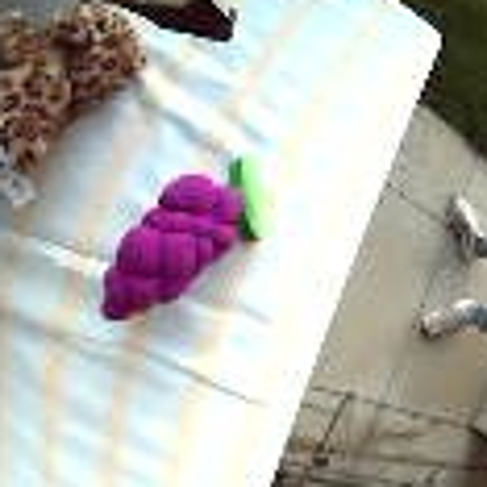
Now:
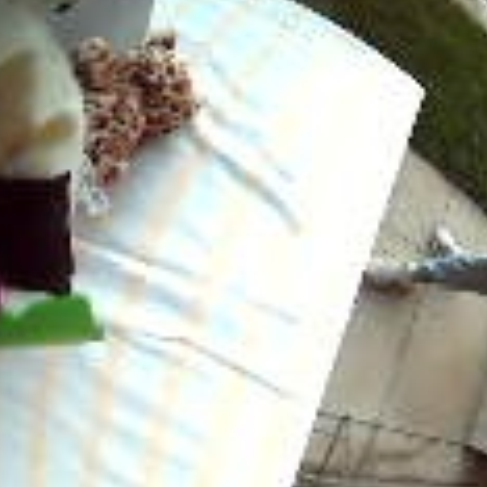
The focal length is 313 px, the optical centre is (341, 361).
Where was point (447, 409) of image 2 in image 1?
[455, 391]
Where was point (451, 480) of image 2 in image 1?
[456, 462]
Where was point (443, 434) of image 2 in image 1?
[449, 416]
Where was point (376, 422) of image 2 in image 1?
[381, 400]
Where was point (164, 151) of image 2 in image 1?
[102, 118]
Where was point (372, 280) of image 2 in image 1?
[380, 246]
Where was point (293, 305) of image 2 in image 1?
[263, 300]
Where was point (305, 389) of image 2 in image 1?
[276, 395]
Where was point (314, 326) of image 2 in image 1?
[289, 324]
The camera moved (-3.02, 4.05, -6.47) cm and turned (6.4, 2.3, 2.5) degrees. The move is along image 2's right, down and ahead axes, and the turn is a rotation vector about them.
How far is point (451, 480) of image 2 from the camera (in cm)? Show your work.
In image 1: (456, 462)
Lens distortion: too large to triangulate
Estimated depth ≈ 174.0 cm
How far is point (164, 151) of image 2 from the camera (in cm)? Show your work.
In image 1: (102, 118)
Lens distortion: too large to triangulate
Estimated depth ≈ 24.6 cm
